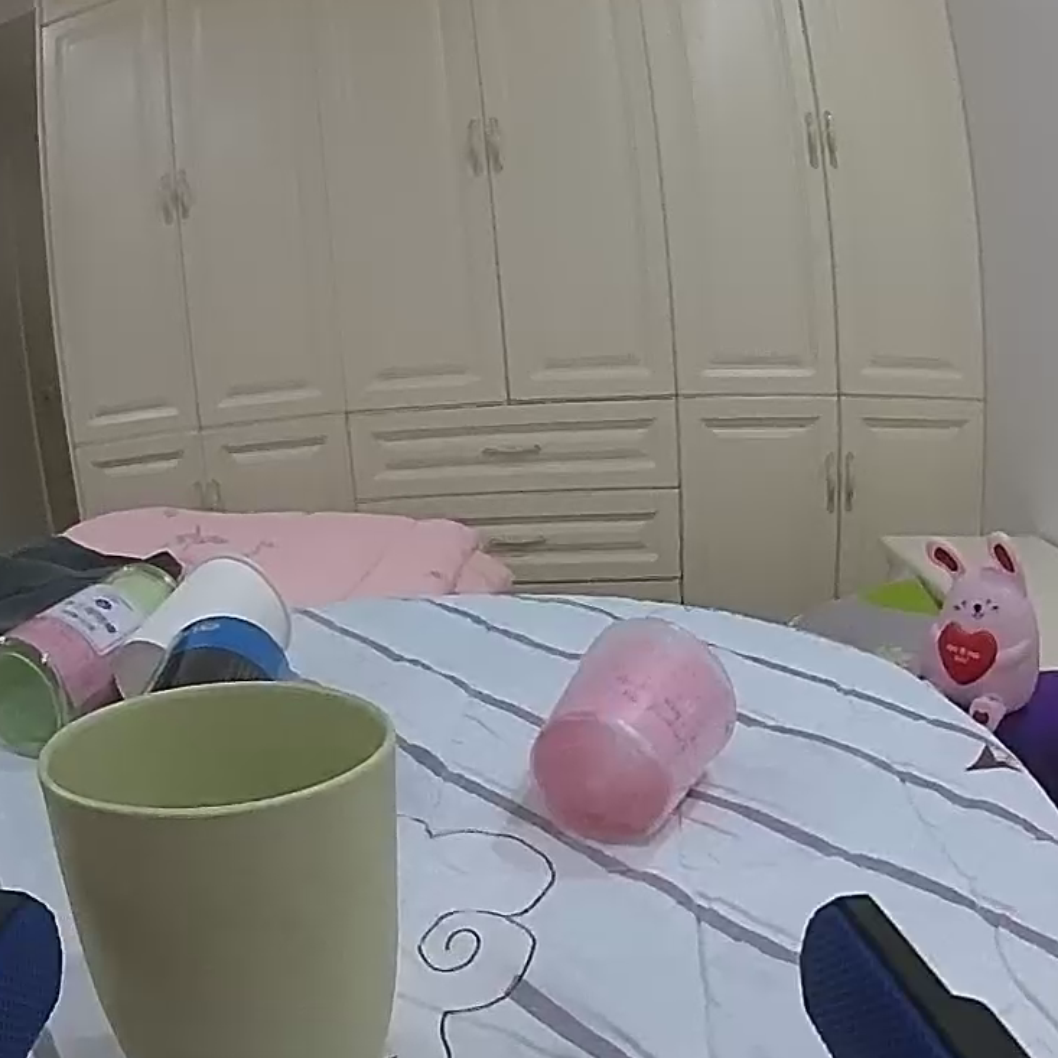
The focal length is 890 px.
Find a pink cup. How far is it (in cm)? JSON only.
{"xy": [645, 712], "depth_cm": 30.4}
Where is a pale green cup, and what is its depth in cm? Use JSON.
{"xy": [221, 823], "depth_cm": 15.3}
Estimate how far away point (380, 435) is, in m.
2.13
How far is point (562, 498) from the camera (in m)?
2.10
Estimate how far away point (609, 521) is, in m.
2.09
